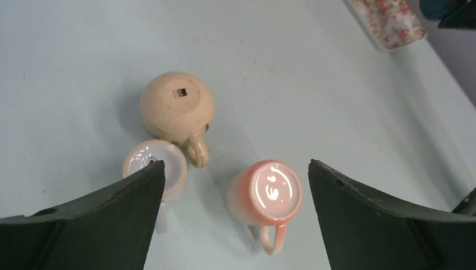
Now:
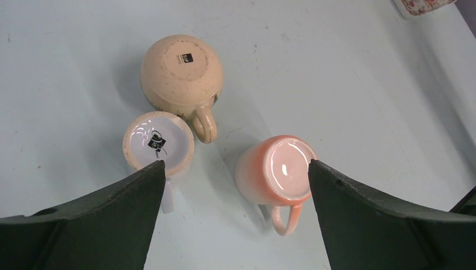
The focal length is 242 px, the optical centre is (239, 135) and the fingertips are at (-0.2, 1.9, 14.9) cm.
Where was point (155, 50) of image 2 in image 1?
[154, 86]
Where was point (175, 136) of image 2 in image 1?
[170, 162]
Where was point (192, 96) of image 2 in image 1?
[186, 126]
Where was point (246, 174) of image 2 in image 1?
[235, 196]
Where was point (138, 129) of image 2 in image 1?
[137, 155]
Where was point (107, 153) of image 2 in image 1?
[107, 177]
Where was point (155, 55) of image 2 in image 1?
[154, 91]
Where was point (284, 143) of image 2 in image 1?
[268, 167]
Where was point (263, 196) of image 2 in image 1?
[251, 217]
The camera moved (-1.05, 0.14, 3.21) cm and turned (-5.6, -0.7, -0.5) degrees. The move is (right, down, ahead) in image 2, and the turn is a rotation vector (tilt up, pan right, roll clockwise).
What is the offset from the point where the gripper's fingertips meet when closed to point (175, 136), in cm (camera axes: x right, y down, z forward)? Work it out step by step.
Same point in image 1: (170, 162)
Lens distortion: small
Without the rotation = (170, 162) rotated by (5.6, 0.7, 0.5) degrees = (173, 138)
Disparity in x = 173 − 175 = -2 px, too small to triangulate
Estimated depth ≈ 24.3 cm
Right of the camera = (x − centre x) × depth ÷ focal length = (175 − 239) × 24.3 ÷ 242 = -6.4 cm
Down from the camera = (y − centre y) × depth ÷ focal length = (136 − 135) × 24.3 ÷ 242 = 0.1 cm
Offset = (right, down, depth) − fingertips = (-6.4, 0.1, 24.3) − (-0.2, 1.9, 14.9) = (-6.2, -1.8, 9.4) cm
Between the fingers? no
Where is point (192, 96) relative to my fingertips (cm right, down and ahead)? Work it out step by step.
Same point in image 1: (186, 126)
Lens distortion: small
Without the rotation = (186, 126) rotated by (5.6, 0.7, 0.5) degrees = (189, 102)
Disparity in y = 102 − 96 = 6 px, too small to triangulate
Estimated depth ≈ 27.2 cm
Right of the camera = (x − centre x) × depth ÷ focal length = (192 − 239) × 27.2 ÷ 242 = -5.3 cm
Down from the camera = (y − centre y) × depth ÷ focal length = (96 − 135) × 27.2 ÷ 242 = -4.4 cm
Offset = (right, down, depth) − fingertips = (-5.3, -4.4, 27.2) − (-0.2, 1.9, 14.9) = (-5.1, -6.3, 12.3) cm
Between the fingers? no
